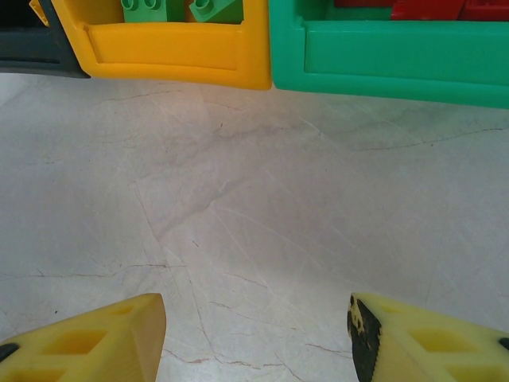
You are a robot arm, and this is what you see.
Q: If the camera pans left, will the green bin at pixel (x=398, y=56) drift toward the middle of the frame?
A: no
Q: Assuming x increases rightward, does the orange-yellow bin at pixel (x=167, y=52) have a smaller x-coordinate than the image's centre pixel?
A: yes
